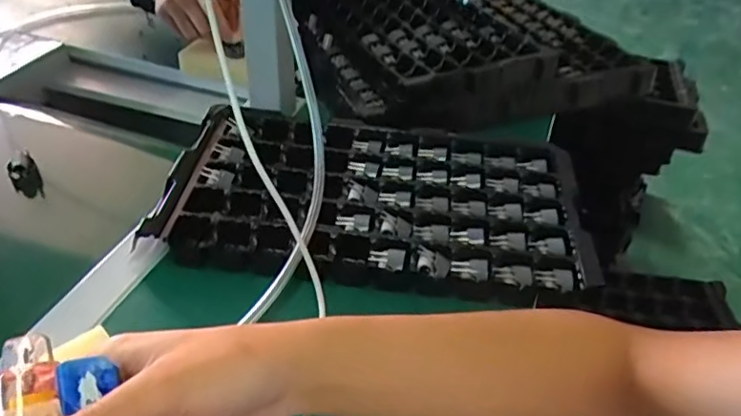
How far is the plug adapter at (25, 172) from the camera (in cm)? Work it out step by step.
Edge pixels: (16, 151), (35, 197)
Actual size ≈ 4.8 cm
Apparent size = √((35 − 16)² + (197 − 151)²) = 50 px
Focal length ≈ 590 px
Depth = focal length × actual size ÷ apparent size = 590 × 4.8 ÷ 50 = 56.6 cm
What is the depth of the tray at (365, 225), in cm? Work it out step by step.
Edge pixels: (140, 224), (604, 281)
Actual size ≈ 42.7 cm
Apparent size = √((604 − 140)² + (281 − 224)²) = 467 px
Depth = focal length × actual size ÷ apparent size = 590 × 42.7 ÷ 467 = 53.9 cm
